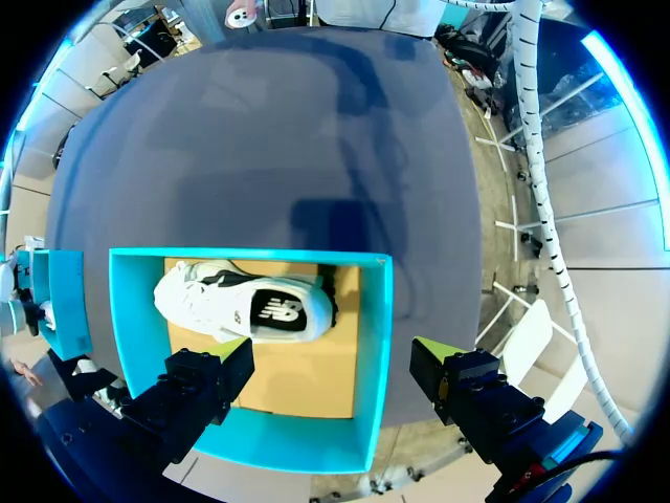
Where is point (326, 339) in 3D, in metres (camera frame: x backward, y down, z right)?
(-0.334, 0.130, -0.012)

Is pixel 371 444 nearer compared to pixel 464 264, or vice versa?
pixel 371 444

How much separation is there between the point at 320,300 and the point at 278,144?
0.914 ft

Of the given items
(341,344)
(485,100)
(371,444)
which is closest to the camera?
(371,444)

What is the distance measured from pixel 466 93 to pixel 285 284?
201.0cm

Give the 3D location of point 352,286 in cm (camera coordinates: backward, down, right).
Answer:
(-33.8, 4.6, 2.9)

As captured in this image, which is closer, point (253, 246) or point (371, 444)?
point (371, 444)

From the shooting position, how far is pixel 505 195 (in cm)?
118.2

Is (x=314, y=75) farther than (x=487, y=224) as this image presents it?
No

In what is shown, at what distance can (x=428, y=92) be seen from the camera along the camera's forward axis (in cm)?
36.3

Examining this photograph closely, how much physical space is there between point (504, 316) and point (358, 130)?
1.523 meters

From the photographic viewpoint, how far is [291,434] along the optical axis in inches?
10.71

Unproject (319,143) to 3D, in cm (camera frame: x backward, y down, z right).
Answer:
(-34.9, -19.7, -2.4)

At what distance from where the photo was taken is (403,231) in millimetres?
348

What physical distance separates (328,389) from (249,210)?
1.078ft

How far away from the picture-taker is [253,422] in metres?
0.287

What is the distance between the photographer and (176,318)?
0.834ft

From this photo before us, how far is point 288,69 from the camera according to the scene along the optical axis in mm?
353

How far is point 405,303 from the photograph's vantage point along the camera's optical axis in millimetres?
345

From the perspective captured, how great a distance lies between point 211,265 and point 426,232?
1.123 feet

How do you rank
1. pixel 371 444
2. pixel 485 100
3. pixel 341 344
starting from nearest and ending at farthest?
pixel 371 444
pixel 341 344
pixel 485 100

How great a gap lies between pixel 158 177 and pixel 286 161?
288mm

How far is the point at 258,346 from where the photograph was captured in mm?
330
